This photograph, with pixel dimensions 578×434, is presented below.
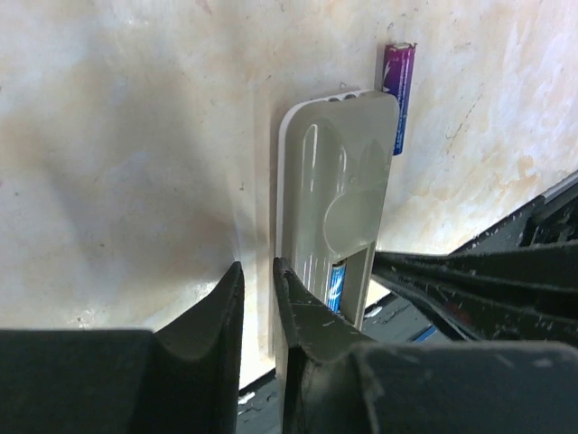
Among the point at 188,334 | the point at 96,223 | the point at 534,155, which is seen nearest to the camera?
the point at 188,334

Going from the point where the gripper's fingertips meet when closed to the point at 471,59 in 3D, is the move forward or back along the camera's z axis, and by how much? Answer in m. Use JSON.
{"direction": "forward", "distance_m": 0.040}

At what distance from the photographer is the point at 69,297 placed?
11.1cm

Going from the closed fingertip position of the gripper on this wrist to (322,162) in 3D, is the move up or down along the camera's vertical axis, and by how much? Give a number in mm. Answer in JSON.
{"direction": "up", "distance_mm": 38}

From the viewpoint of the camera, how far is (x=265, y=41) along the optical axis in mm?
117

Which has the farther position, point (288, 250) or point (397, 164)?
point (397, 164)

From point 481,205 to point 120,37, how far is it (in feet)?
0.82

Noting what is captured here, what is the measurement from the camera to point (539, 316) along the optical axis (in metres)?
0.13

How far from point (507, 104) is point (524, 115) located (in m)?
0.03

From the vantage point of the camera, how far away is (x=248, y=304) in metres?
0.17

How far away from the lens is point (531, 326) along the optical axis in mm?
129

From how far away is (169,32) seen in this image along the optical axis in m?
0.10

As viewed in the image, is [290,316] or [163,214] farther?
[163,214]

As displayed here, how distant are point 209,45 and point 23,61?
0.05 meters

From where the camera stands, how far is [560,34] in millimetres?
235

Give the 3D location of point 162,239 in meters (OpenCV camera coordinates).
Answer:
(-0.041, 0.007, 0.123)

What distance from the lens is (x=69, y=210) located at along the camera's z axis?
10.0 centimetres

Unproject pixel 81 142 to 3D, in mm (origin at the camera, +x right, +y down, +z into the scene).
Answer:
(-53, -19, 95)

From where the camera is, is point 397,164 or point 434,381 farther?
point 397,164

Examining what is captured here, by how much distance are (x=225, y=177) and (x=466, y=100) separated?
5.50 inches

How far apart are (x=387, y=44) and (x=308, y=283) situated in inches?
3.78

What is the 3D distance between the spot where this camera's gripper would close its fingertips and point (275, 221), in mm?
19

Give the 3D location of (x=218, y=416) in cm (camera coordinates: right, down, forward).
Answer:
(-1.1, 3.1, 6.0)

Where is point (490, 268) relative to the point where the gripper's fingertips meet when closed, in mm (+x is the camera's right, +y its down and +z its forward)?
(86, 0, 2)

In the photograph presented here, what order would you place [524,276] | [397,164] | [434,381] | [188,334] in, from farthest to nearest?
[397,164] → [524,276] → [188,334] → [434,381]

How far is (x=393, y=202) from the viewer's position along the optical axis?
20.0 cm

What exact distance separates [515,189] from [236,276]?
0.836 ft
